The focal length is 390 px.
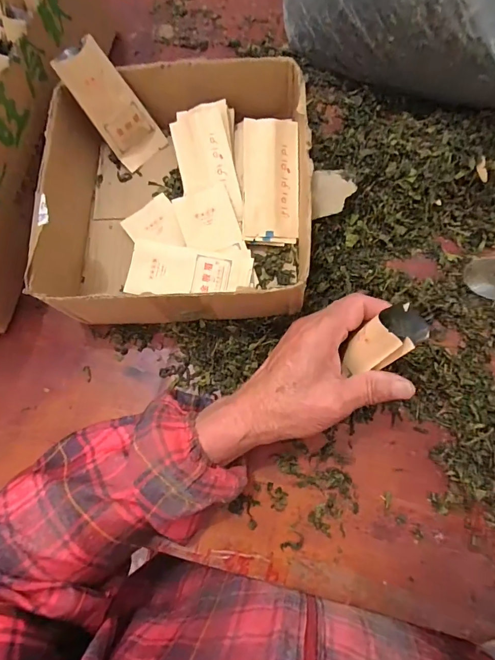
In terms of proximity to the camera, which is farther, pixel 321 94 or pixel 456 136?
pixel 321 94

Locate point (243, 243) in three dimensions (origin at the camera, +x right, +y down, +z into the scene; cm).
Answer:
(-0.3, -8.1, 36.6)

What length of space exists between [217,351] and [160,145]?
0.750 feet

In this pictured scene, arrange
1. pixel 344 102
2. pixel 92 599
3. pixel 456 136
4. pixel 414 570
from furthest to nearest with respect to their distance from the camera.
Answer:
pixel 344 102 → pixel 456 136 → pixel 414 570 → pixel 92 599

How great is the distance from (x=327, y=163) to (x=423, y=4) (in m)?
0.138

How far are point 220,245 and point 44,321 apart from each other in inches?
7.19

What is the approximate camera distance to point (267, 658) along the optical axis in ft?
0.776

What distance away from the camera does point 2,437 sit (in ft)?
1.181

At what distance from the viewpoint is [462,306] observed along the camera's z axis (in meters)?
0.359

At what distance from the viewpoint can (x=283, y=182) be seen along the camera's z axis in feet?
1.204

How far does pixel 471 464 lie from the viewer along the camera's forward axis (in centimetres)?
32.3

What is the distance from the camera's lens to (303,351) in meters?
0.278

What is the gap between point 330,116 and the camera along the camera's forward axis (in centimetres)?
42.0

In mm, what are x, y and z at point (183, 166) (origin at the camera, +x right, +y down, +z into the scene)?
(-60, -155, 375)

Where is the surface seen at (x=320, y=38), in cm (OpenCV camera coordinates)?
(7.7, -30.4, 40.5)

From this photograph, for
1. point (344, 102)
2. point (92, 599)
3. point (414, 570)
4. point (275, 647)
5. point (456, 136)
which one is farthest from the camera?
point (344, 102)

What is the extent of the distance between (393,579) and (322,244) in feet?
0.954

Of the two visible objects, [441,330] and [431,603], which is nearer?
[431,603]

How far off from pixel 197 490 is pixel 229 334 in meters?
0.138

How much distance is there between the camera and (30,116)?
0.346 metres

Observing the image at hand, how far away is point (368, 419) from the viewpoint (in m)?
0.342

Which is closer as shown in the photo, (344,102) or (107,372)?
(107,372)

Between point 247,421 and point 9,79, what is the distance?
32.4 cm
